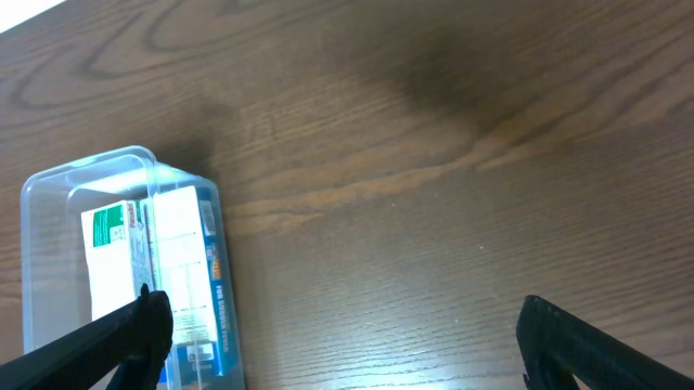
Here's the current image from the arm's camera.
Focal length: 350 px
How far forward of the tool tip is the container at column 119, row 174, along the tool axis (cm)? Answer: 20.5 cm
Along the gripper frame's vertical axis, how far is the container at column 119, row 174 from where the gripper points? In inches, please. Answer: Down by 1.5 in
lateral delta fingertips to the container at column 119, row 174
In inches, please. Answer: Left by 7.6 in
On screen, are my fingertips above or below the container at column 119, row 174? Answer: Below
